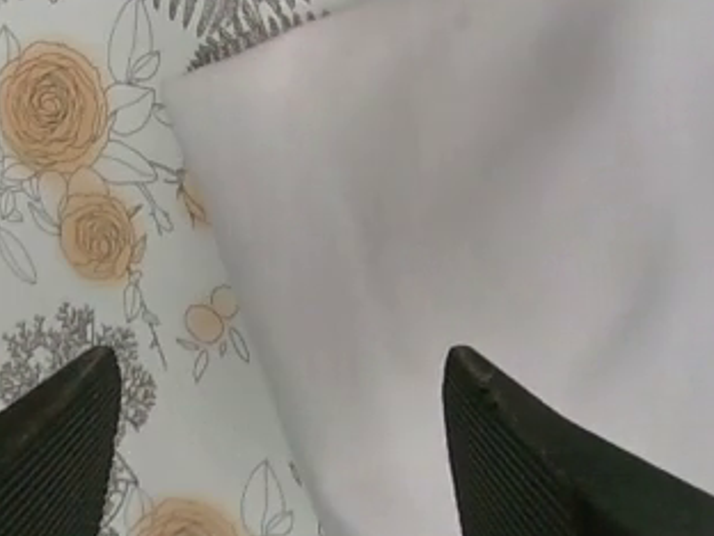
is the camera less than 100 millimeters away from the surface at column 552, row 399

no

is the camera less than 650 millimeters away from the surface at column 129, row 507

yes

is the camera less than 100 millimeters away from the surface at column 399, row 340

no

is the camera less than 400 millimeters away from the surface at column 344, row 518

yes

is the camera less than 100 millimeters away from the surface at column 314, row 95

no

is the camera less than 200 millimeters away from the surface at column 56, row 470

yes

